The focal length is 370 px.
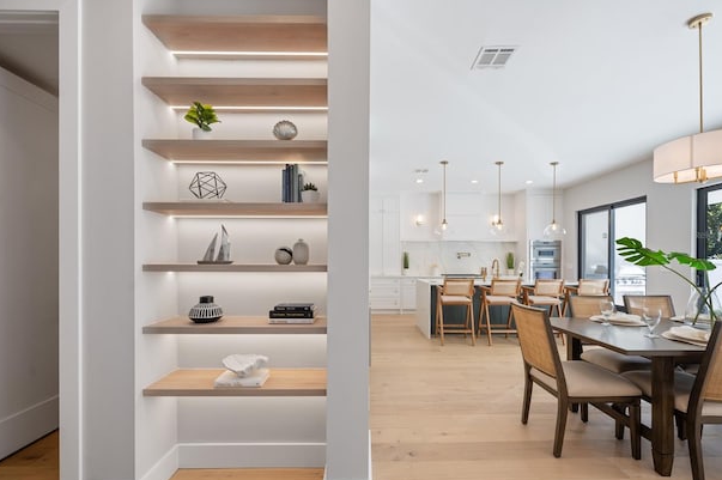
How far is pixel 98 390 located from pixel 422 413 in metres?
2.20

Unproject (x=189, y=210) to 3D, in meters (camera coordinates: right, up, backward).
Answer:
(-0.93, 0.16, -2.00)

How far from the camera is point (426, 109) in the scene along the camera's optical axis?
13.3ft

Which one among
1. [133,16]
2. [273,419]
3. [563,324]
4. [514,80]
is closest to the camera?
[133,16]

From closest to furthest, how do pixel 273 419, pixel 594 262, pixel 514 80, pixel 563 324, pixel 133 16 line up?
pixel 133 16 → pixel 273 419 → pixel 563 324 → pixel 514 80 → pixel 594 262

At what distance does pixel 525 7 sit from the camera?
2.45 meters

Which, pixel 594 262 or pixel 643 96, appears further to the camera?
pixel 594 262

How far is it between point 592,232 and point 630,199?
140 cm

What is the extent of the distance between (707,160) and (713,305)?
0.89m

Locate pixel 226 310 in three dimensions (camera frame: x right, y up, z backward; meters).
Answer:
(-0.83, -0.43, -2.28)

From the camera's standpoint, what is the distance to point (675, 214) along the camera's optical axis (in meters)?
5.02

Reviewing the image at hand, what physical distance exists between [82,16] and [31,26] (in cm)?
35

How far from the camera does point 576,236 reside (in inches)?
297

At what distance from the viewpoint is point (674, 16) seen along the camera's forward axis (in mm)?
2537

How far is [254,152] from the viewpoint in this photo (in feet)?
6.74

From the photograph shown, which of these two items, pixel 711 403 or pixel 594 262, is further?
pixel 594 262

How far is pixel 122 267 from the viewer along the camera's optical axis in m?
1.86

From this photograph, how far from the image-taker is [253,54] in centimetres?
225

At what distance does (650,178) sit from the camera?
5469mm

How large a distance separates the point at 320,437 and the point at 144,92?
86.7 inches

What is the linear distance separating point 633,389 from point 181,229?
2959mm

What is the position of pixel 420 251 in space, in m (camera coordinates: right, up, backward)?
(1.34, -0.27, -8.42)

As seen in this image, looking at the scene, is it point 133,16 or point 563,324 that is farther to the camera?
point 563,324
